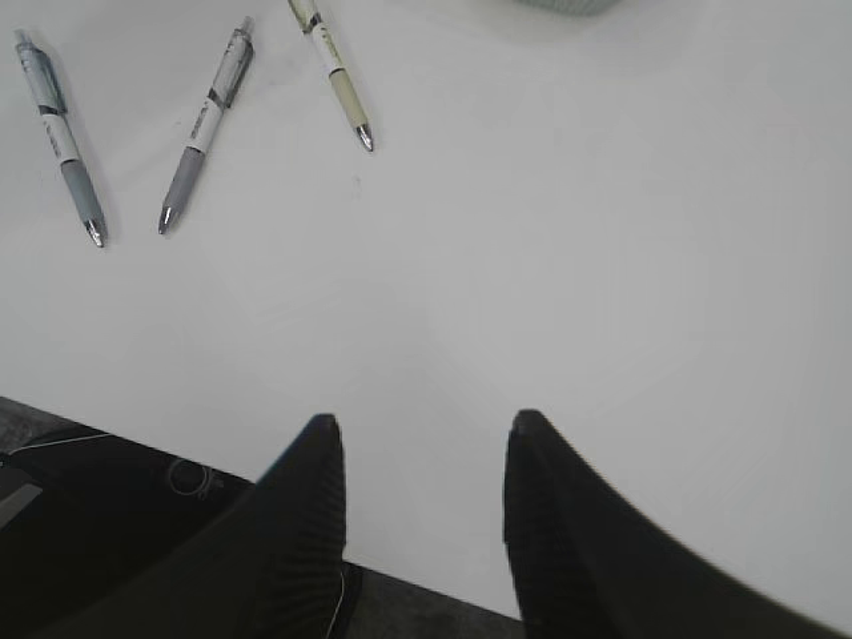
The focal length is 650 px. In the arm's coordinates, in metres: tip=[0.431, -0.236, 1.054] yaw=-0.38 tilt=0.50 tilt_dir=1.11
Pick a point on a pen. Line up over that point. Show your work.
Pen: pixel (36, 65)
Spot straight below the gripper: (394, 367)
Error right in the image: about -0.216 m
Error up in the image: about 0.186 m
Image right, in the arm's axes = (cos(yaw), sin(yaw)) = (cos(-0.38), sin(-0.38)) = (0.929, -0.371)
Image up, in the arm's axes = (-sin(yaw), cos(yaw)) = (0.371, 0.929)
Move = error right * image right + error up * image up = -0.216 * (0.929, -0.371) + 0.186 * (0.371, 0.929) = (-0.132, 0.253) m
Target = tip + move = (0.431, -0.236) + (-0.132, 0.253) = (0.299, 0.017) m
Length of the move = sqrt((-0.132)^2 + 0.253^2) = 0.285 m
Lined up already (within 0.02 m)? 0.285 >= 0.02, so no
